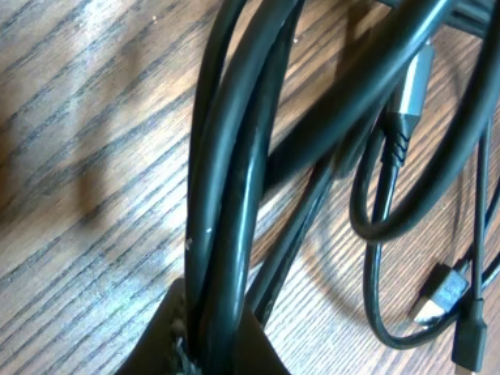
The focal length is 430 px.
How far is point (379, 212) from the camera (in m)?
0.160
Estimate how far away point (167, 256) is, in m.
0.126
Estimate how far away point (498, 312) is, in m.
0.244
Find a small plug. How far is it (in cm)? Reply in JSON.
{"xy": [444, 286], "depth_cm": 20.1}
